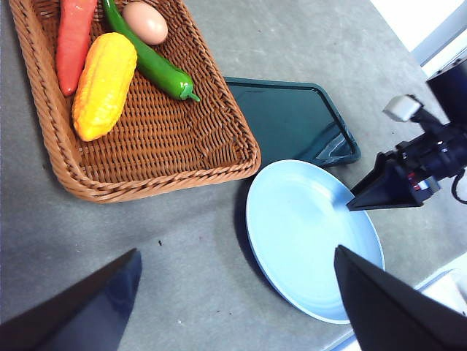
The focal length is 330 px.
Query: The plate seen at column 299, row 217 sideways from the fingers: how far (centimeters)?
Result: right by 7.6 cm
Query: In the picture from the camera on the wrist, what's the up/down difference between the corn seen at column 106, row 77 and the gripper's direction line (centimeters)?
Result: up by 4.8 cm
Query: Given the wrist camera frame, should the end effector be moved up or down to point directly at the green pepper seen at column 172, row 80?
Result: up
Query: Along the approach axis, how far is the plate seen at column 299, row 217 ahead of the jaws (centimeters)?
Result: 27.4 cm
Query: If I wanted my jaws lined up with the green pepper seen at column 172, row 80, how far would I slide sideways (centimeters)?
Result: left by 7.7 cm
Query: Looking down the gripper's axis, how far ahead of the tips is the brown wicker basket seen at column 168, row 145 (centimeters)?
Result: 25.5 cm
